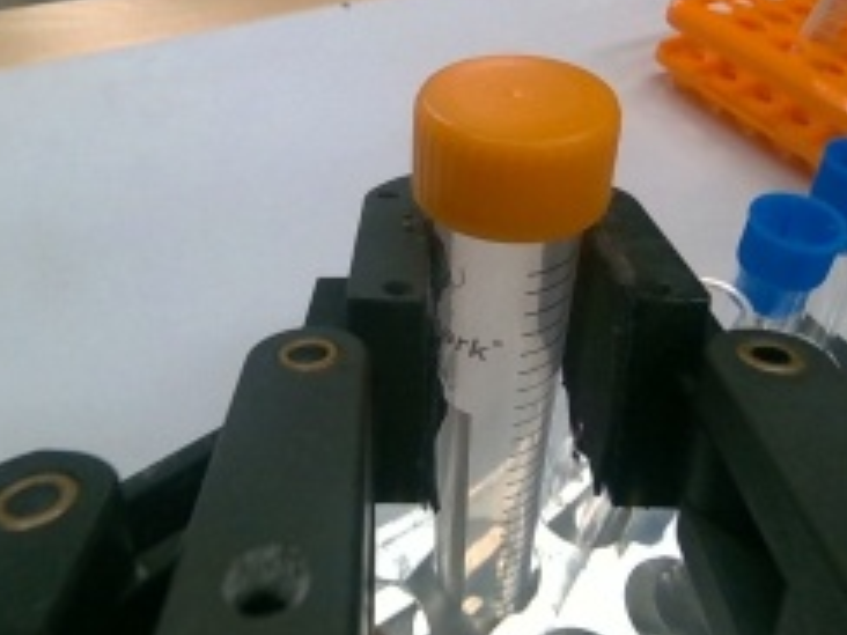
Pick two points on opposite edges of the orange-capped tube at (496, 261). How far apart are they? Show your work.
Real span ≈ 7.7 cm
Endpoints: (448, 604), (526, 58)
Apparent span = sqrt((526 - 448)^2 + (604 - 58)^2) = 552 px
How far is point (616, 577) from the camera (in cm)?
11.9
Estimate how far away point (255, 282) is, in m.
0.273
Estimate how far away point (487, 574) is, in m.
0.107
